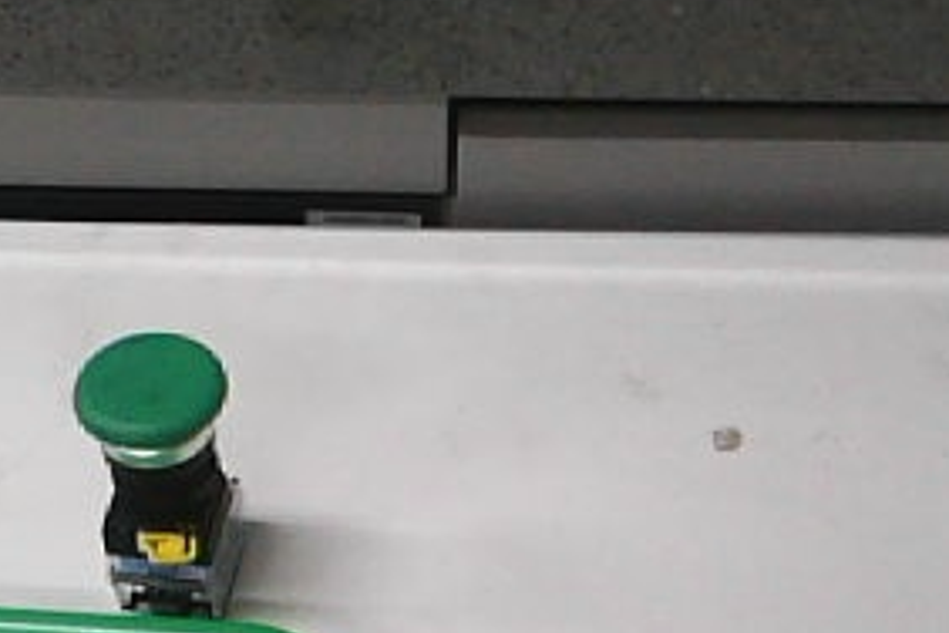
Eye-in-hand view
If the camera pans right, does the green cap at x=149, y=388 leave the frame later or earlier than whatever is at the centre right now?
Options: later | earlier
earlier
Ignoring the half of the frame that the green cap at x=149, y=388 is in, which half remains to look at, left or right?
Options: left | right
right
